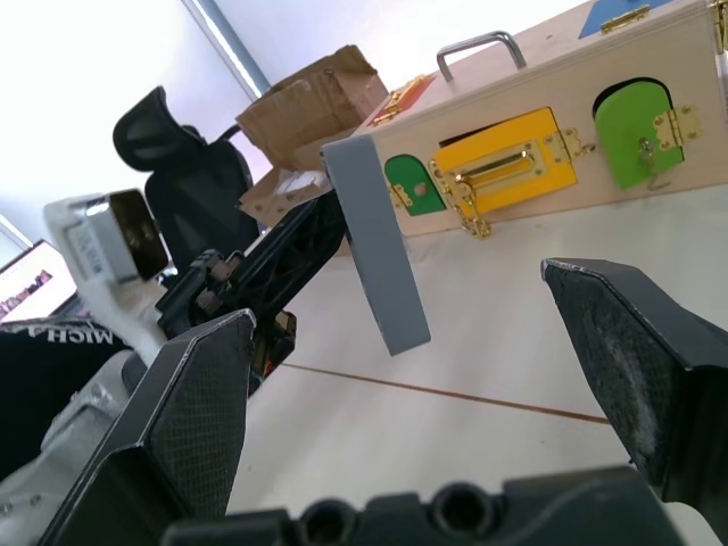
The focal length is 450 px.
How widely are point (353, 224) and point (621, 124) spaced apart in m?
0.24

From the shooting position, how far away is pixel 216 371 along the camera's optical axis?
0.264 feet

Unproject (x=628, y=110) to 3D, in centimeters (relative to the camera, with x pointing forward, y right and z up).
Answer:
(29.7, 17.4, 10.7)

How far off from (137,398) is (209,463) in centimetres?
1.6

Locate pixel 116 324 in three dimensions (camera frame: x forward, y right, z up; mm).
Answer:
(181, -103, -22)

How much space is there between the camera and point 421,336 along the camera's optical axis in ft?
0.56

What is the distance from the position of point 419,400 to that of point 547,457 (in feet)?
0.31

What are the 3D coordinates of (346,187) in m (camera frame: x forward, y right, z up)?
(0.162, -0.008, 0.030)

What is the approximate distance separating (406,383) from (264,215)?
361mm

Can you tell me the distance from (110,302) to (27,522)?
0.09 m

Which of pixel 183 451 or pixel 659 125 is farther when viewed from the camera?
pixel 659 125

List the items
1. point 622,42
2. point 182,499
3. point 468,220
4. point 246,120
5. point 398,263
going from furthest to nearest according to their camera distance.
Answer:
point 246,120 → point 468,220 → point 622,42 → point 398,263 → point 182,499

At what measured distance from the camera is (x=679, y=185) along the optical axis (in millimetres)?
328

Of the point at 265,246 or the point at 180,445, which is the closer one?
the point at 180,445

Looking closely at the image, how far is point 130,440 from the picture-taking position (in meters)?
0.06

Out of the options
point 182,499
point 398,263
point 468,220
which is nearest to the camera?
point 182,499

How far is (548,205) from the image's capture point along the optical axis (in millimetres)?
392

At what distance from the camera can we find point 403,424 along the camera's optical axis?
0.978 ft

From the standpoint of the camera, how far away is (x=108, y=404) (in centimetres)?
19.8

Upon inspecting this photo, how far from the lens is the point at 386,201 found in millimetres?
164

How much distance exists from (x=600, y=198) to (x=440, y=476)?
0.843 ft

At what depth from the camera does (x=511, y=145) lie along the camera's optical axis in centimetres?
35.6
